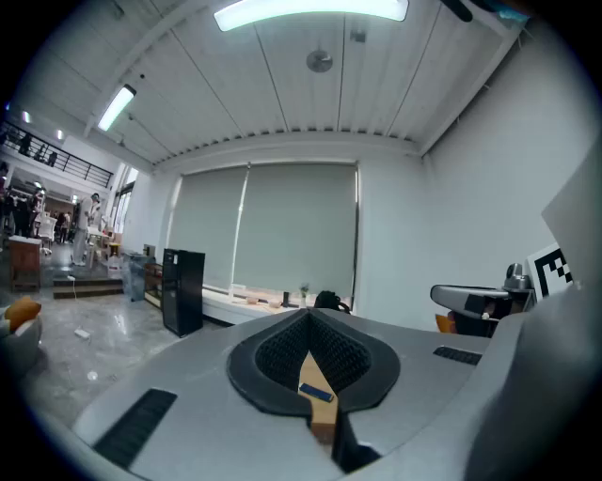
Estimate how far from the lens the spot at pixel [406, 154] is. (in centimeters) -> 166 cm
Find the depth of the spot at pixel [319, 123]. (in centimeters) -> 162 cm
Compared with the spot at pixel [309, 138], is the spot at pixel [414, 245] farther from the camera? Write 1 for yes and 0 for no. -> 0
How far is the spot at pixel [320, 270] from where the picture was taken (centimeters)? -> 182 cm
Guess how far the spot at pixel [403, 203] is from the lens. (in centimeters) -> 160 cm
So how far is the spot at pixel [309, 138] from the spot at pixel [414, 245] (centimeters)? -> 199 cm
